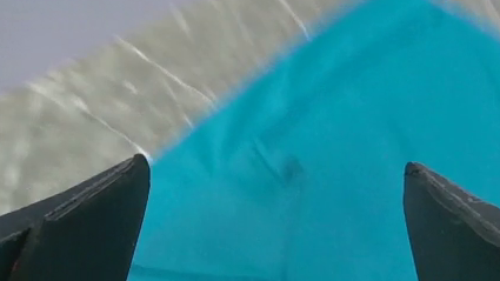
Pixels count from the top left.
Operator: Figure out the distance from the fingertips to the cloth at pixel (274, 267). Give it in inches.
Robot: approx 12.0 inches
